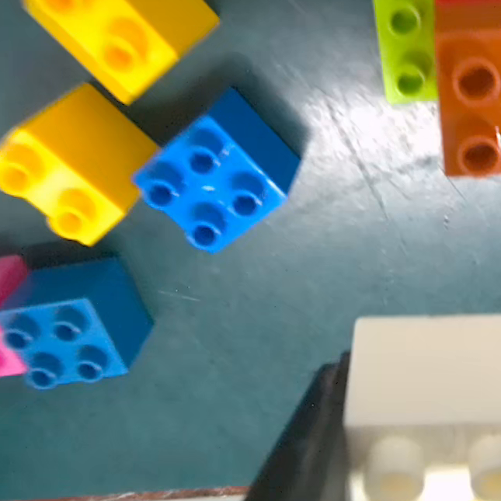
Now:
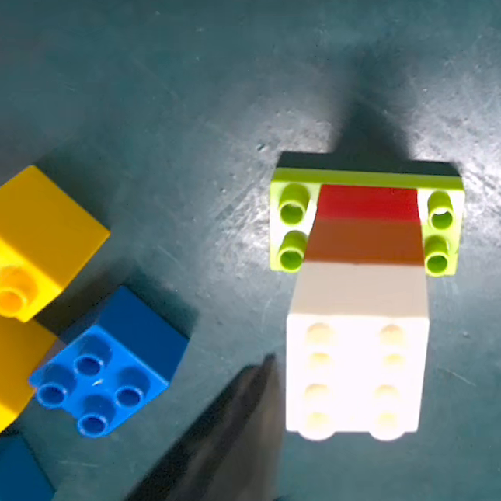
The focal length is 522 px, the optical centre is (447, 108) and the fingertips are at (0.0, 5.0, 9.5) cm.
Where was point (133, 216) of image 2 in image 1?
out of view
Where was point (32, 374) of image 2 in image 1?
[136, 172]
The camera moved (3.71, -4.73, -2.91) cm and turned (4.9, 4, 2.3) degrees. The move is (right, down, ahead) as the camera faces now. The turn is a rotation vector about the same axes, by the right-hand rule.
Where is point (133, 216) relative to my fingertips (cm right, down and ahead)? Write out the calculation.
Same point in image 1: out of view, so can't triangulate
Depth by eye ≈ 17.4 cm
Right of the camera ≈ -10.5 cm
Down from the camera ≈ 3.4 cm
Offset = (right, down, depth) - fingertips = (-10.5, 3.4, 17.4) - (0.0, 5.0, 9.5) = (-10.5, -1.6, 7.9) cm
Between the fingers? no
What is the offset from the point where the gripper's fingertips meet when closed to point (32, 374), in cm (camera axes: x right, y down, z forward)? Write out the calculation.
Same point in image 1: (136, 172)
Lens distortion: small, but non-square pixels can throw off triangulation
Depth by eye ≈ 16.8 cm
Right of the camera ≈ -13.4 cm
Down from the camera ≈ 8.1 cm
Offset = (right, down, depth) - fingertips = (-13.4, 8.1, 16.8) - (0.0, 5.0, 9.5) = (-13.4, 3.1, 7.3) cm
Between the fingers? no
